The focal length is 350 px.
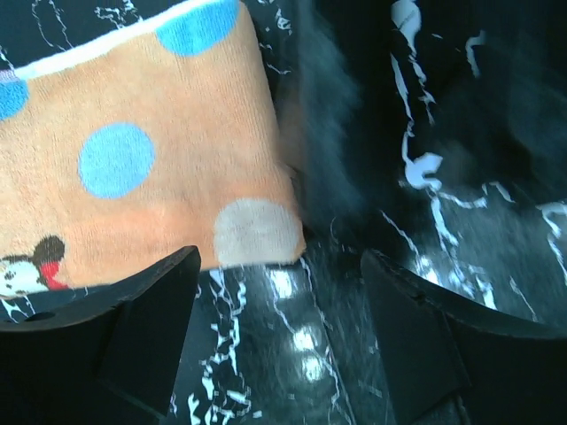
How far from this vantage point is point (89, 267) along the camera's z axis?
0.20m

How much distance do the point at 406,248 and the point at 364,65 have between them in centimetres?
9.8

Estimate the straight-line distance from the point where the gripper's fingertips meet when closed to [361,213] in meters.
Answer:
0.06

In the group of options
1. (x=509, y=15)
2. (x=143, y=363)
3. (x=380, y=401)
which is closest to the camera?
(x=143, y=363)

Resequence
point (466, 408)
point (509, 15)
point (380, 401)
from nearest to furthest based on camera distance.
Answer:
1. point (466, 408)
2. point (509, 15)
3. point (380, 401)

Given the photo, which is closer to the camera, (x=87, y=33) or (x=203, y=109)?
(x=203, y=109)

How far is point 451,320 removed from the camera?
0.08 metres

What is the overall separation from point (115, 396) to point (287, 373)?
0.15 meters

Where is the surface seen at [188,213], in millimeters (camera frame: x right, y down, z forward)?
(-53, -1, 189)

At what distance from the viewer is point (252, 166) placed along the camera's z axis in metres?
0.18

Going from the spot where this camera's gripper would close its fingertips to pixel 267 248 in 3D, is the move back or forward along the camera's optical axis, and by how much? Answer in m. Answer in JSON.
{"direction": "forward", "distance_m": 0.035}

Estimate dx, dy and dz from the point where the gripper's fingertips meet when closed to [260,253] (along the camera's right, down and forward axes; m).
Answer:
(-0.011, 0.001, 0.036)

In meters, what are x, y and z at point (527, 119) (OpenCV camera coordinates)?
(0.116, -0.046, 0.163)

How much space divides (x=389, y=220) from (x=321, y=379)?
0.10 meters

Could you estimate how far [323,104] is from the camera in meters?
0.18

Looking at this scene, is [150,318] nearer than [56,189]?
Yes

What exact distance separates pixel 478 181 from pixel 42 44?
273mm

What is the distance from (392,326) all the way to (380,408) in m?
0.12

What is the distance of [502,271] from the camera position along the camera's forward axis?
0.17 m

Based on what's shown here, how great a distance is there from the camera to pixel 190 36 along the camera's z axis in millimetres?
177

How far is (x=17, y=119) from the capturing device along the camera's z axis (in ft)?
0.65

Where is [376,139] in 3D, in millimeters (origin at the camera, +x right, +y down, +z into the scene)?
(48, -40, 180)

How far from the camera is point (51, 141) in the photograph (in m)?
0.20

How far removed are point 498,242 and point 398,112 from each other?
3.26 inches

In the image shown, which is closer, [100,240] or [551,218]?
[551,218]

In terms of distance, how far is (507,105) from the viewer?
165mm

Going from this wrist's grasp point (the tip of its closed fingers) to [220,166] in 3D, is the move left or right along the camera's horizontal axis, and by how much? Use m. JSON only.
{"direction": "left", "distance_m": 0.032}
